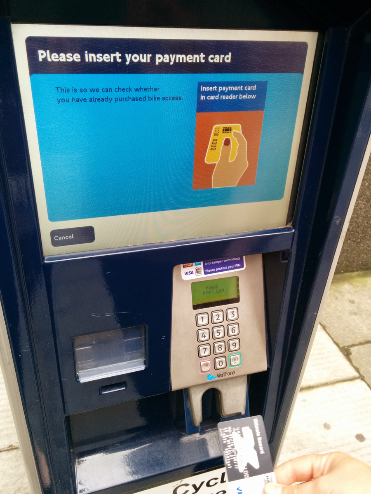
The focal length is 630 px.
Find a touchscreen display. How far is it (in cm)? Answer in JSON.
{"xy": [160, 131], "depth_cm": 69.7}
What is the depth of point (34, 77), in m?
0.639
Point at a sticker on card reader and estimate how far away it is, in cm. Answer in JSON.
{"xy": [212, 267], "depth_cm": 80.1}
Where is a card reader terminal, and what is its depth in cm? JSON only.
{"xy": [218, 329], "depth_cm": 83.4}
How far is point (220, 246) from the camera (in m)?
0.765
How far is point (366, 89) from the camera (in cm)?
70.3
